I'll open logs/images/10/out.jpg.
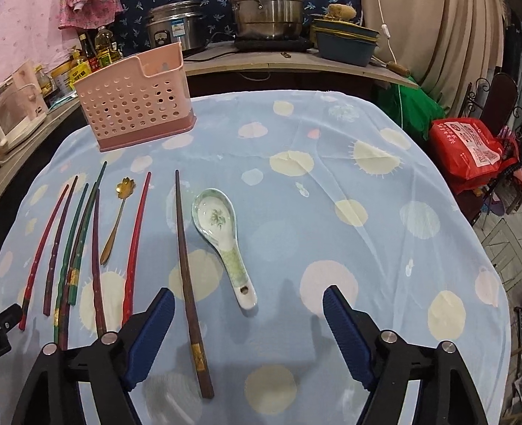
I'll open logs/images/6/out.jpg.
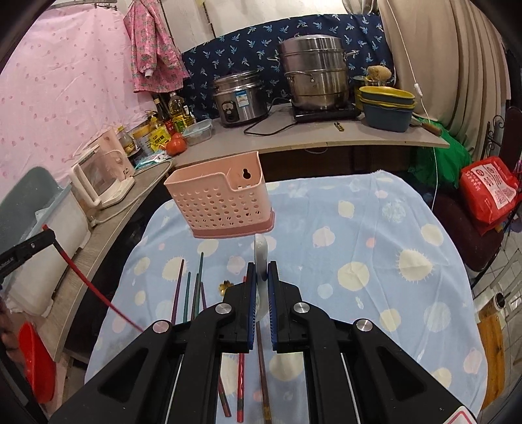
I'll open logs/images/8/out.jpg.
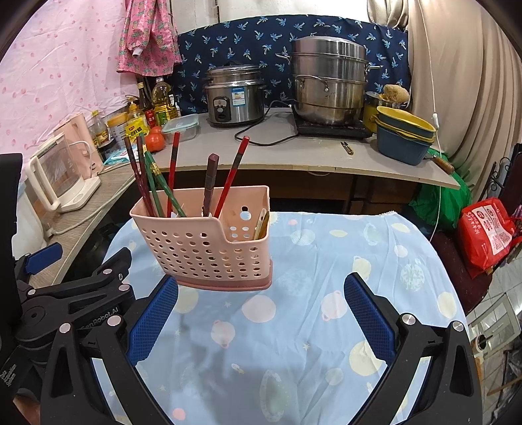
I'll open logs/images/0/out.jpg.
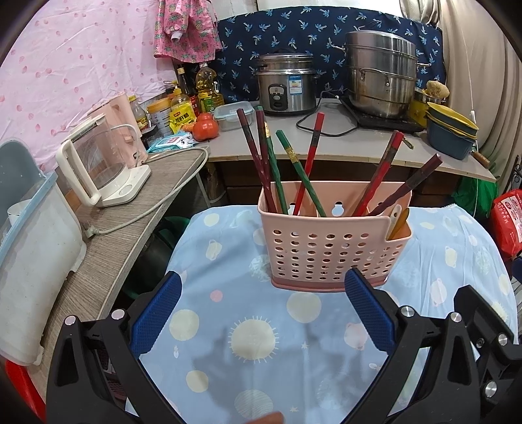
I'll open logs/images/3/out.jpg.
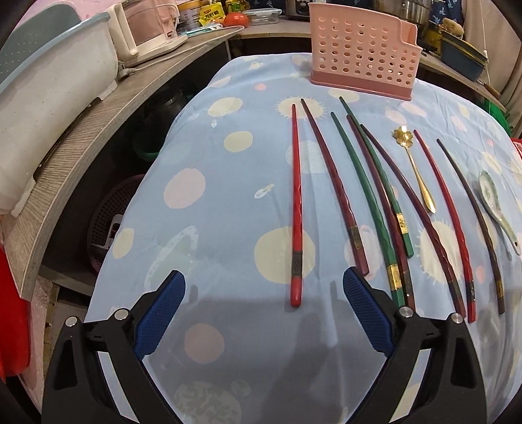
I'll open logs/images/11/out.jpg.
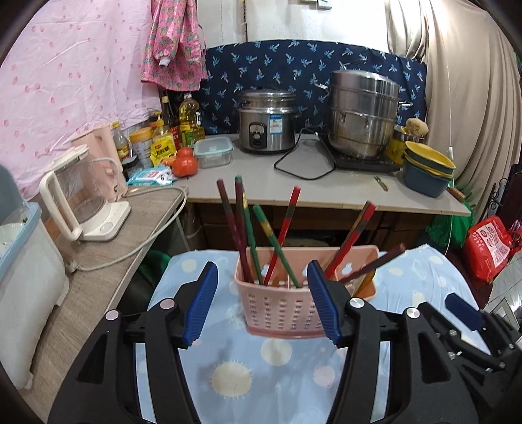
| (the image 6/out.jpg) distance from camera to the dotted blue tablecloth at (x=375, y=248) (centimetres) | 29.8 |
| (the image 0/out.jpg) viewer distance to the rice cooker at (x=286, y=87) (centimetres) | 63.1 |
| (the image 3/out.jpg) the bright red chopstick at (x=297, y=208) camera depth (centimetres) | 16.8 |
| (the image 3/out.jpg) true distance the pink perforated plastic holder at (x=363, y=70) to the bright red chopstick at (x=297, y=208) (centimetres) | 26.4 |
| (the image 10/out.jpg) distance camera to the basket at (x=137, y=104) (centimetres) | 29.0 |
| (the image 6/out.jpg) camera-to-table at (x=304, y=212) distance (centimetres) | 40.5 |
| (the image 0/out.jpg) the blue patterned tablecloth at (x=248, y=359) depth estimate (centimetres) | 21.0 |
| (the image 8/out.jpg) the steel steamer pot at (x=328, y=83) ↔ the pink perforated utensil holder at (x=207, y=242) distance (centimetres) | 59.8 |
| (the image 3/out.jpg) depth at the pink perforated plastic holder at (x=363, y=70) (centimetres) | 23.9 |
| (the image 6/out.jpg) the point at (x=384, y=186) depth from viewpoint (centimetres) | 38.3 |
